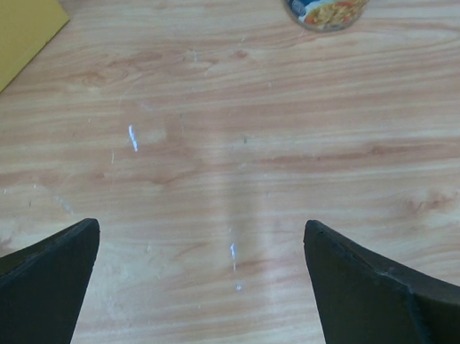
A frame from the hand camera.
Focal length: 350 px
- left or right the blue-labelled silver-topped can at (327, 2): Right
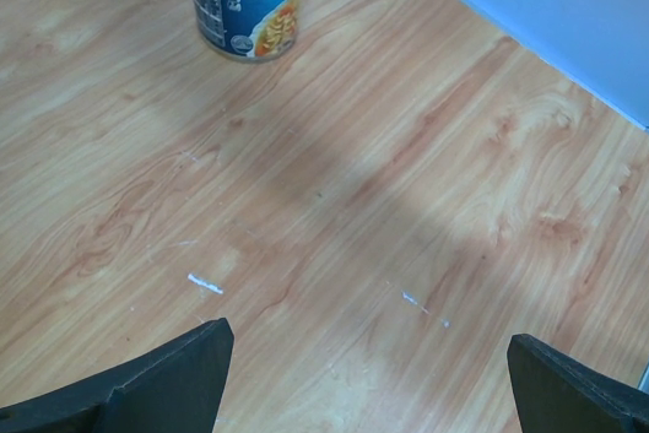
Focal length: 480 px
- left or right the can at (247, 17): Left
